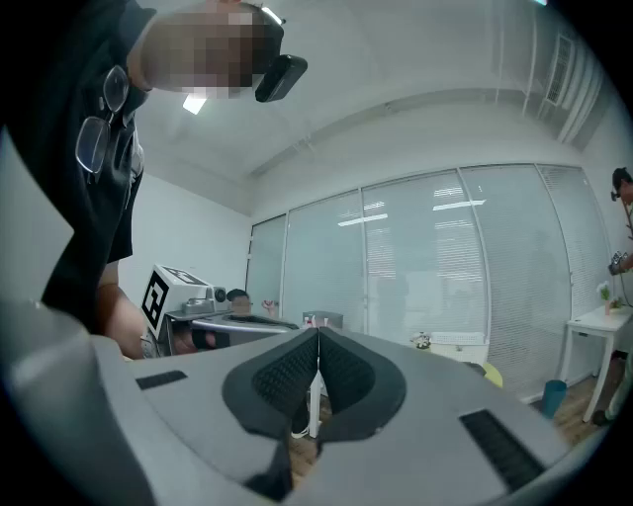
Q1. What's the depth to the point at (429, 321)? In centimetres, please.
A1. Approximately 101.7 centimetres.

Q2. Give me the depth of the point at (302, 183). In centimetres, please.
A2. Approximately 209.7 centimetres.

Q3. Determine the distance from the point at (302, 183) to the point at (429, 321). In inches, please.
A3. Approximately 89.4 inches.

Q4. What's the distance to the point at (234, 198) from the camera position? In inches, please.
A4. Approximately 95.9 inches.

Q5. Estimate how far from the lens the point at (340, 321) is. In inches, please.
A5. Approximately 51.1 inches.

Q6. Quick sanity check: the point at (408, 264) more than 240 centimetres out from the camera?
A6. No.

